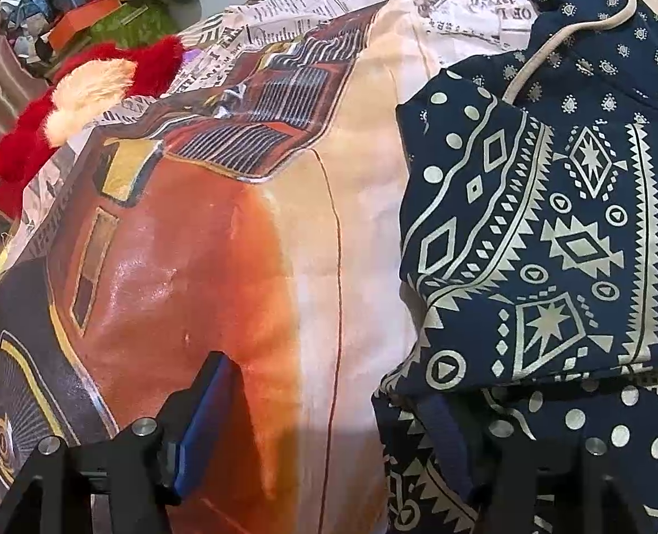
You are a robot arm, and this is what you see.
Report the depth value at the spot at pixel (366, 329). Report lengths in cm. Approximately 13.2 centimetres.
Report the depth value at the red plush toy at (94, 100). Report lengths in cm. Approximately 27.4 centimetres.
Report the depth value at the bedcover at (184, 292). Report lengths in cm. Approximately 11.9 centimetres.
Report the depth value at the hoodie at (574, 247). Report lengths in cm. Approximately 11.9 centimetres.
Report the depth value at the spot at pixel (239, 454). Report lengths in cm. Approximately 10.8 centimetres.
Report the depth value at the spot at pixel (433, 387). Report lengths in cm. Approximately 8.8 centimetres.
